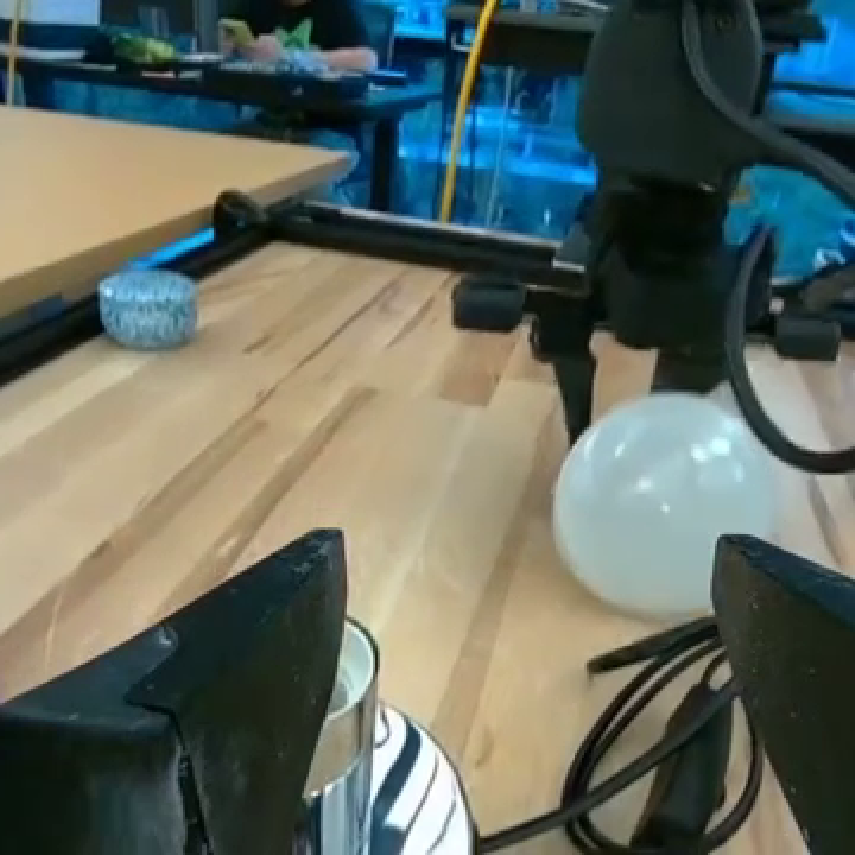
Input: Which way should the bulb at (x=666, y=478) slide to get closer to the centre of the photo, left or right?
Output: Left
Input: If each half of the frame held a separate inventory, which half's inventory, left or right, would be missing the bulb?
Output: Left
